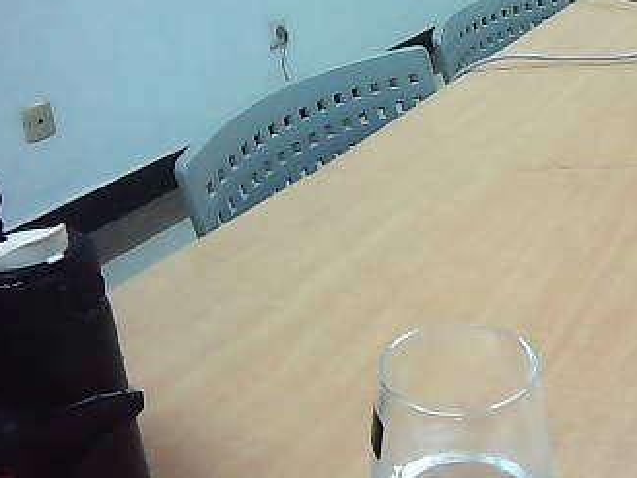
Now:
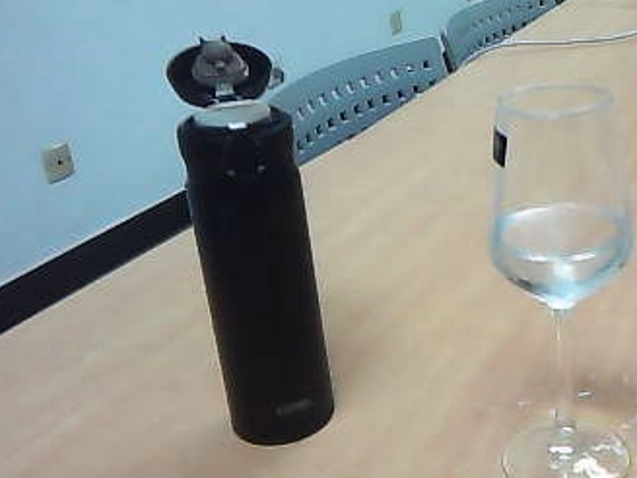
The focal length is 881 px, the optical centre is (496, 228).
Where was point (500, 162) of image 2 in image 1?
[375, 451]
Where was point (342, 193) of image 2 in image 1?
[282, 259]
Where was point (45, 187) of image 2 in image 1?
[24, 145]
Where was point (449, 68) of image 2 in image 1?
[441, 79]
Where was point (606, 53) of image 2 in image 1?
[613, 77]
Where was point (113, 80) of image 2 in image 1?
[103, 36]
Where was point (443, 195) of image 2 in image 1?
[396, 274]
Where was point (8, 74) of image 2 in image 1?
out of view
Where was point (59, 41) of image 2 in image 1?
out of view
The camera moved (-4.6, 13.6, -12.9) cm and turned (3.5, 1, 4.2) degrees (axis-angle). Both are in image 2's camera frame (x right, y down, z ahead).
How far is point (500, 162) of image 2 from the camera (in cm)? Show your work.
Match in image 1: (375, 451)
Lens distortion: small
Corrected for the turn = (375, 451) rotated by (-3.5, -1, -4.2) degrees = (376, 519)
Disparity in y = 519 - 162 = 357 px
Pixels from centre = 519 - 228 = 291 px
Depth = (focal length · move down - pixels from centre · move ahead) / disparity = (881 · 13.6 - 291 · (-12.9)) / 357 = (11981.6 - (-3753.9)) / 357 = 15735.5 / 357 = 44.1 cm
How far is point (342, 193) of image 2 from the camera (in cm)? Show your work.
Match in image 1: (282, 259)
Lens distortion: small
Corrected for the turn = (282, 259) rotated by (-3.5, -1, -4.2) degrees = (269, 330)
Disparity in y = 330 - 193 = 137 px
Pixels from centre = 330 - 228 = 102 px
Depth = (focal length · move down - pixels from centre · move ahead) / disparity = (881 · 13.6 - 102 · (-12.9)) / 137 = (11981.6 - (-1315.8)) / 137 = 13297.4 / 137 = 97.1 cm
